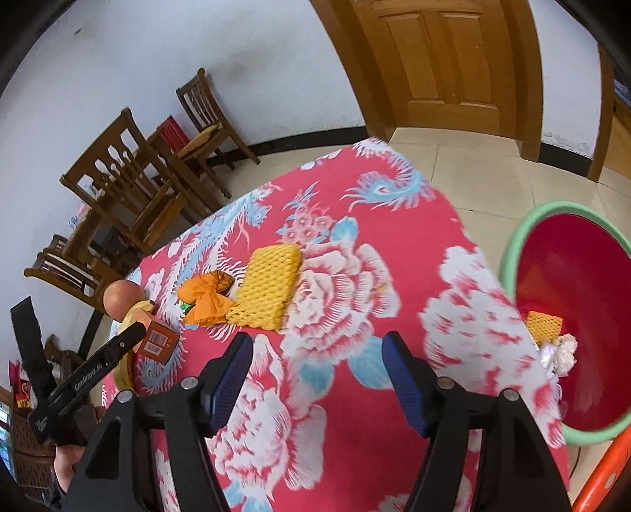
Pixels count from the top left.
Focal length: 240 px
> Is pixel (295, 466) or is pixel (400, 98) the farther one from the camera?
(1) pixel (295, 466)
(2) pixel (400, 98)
(2)
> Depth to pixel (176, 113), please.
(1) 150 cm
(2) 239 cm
(1)
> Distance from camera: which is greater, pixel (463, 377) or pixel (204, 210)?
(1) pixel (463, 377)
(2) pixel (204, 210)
(2)
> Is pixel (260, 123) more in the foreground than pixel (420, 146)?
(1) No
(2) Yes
(1)
